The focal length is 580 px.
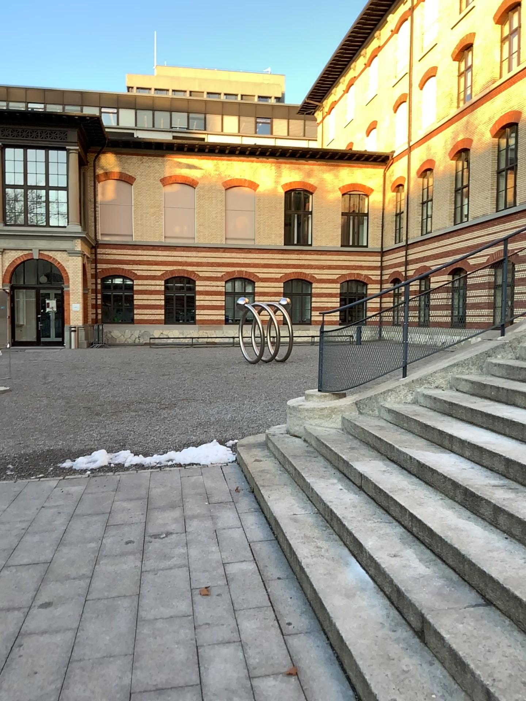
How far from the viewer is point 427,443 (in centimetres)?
449

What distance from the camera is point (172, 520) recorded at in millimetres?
4367

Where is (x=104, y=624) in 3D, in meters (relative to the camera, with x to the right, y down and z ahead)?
(-0.83, 1.48, 3.05)

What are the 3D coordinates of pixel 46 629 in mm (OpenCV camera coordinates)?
(-1112, 1482, 3002)

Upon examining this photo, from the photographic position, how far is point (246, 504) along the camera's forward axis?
4688 millimetres

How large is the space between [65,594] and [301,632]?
1.40 m

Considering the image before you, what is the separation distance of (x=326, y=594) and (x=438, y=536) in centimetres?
68

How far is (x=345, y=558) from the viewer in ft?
11.3

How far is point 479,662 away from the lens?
2188 mm

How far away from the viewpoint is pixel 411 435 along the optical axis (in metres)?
4.79

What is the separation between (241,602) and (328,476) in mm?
1555

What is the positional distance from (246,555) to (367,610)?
1.15m

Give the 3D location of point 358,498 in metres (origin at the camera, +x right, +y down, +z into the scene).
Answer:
(0.67, 1.07, 4.00)

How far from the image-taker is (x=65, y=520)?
4.33 metres

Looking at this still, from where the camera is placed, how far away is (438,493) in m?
3.65

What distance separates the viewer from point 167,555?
3877 mm
